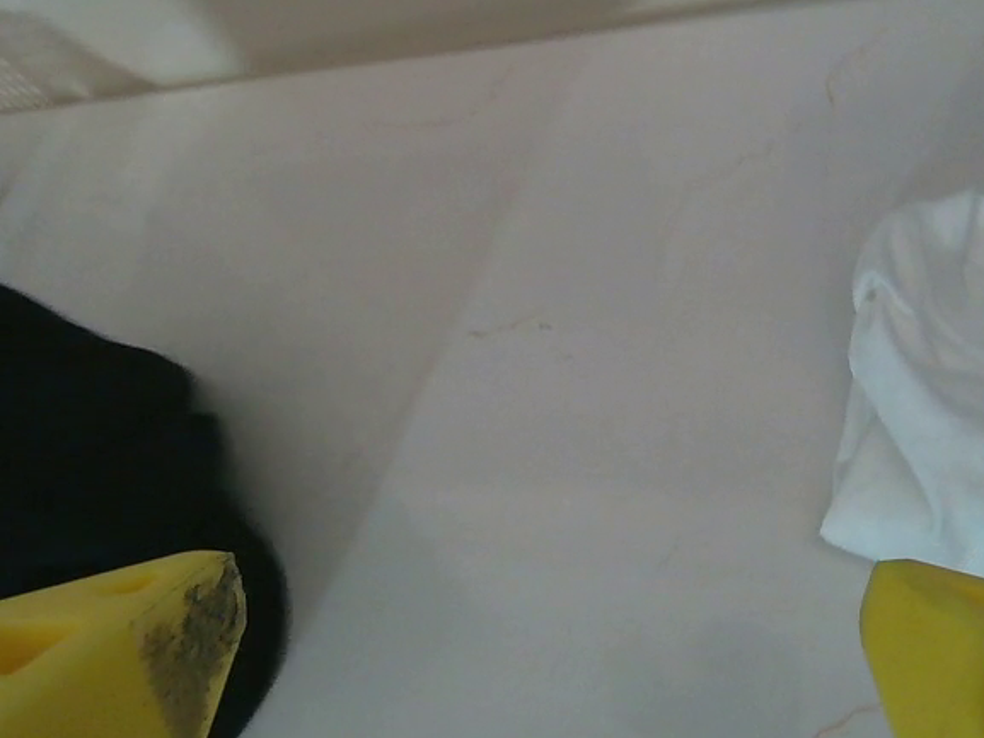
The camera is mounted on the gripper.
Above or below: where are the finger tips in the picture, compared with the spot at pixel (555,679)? Above
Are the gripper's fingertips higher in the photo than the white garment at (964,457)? No
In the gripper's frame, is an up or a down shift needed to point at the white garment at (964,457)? Down
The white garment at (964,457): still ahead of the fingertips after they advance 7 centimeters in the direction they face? Yes
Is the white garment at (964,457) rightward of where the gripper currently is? Yes
